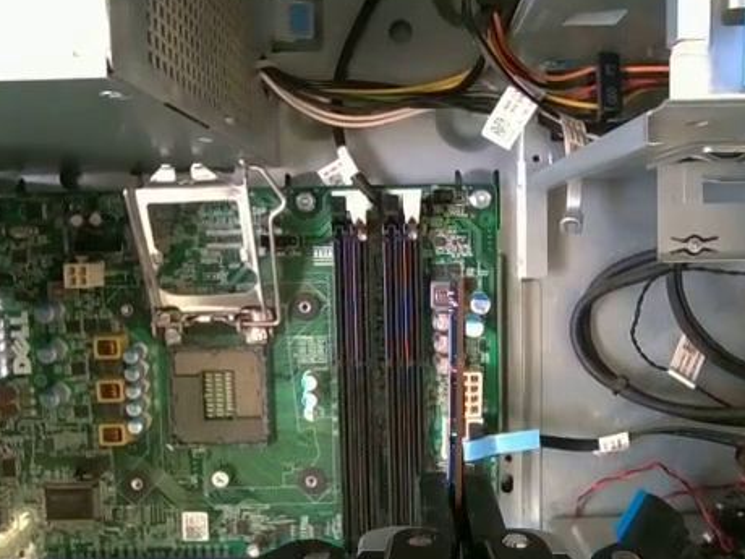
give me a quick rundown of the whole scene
It's a view down into an open metal PC case with a green Dell motherboard on the left and center. The processor socket's metal frame is flipped open, and there are dark memory slots beside it. Bundles of power wires run across the top, and black and red cables lie on the bare metal to the right.
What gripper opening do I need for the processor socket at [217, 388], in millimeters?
40
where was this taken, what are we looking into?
Inside an open desktop computer case
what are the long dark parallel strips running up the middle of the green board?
Memory (RAM) slots
